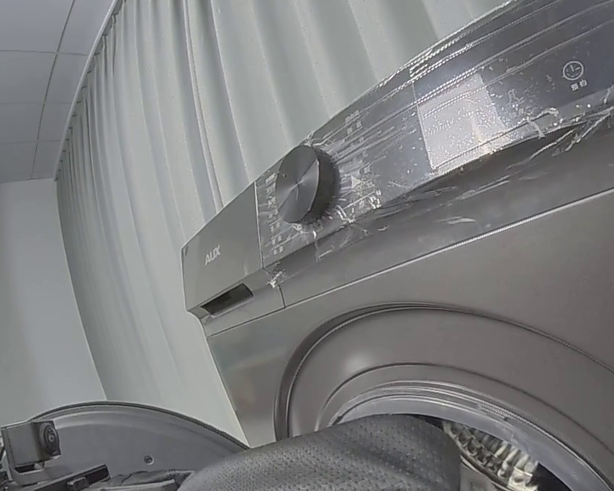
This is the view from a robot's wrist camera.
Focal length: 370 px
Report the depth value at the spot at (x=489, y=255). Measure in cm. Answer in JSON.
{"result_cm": 19.4}
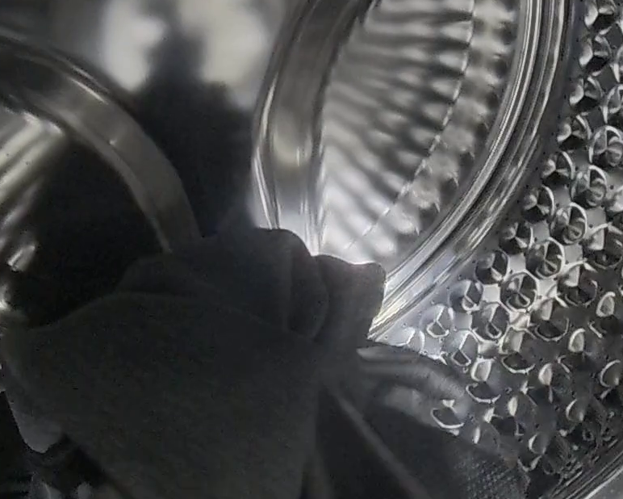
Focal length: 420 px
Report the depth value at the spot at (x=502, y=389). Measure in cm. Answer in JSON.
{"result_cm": 25.2}
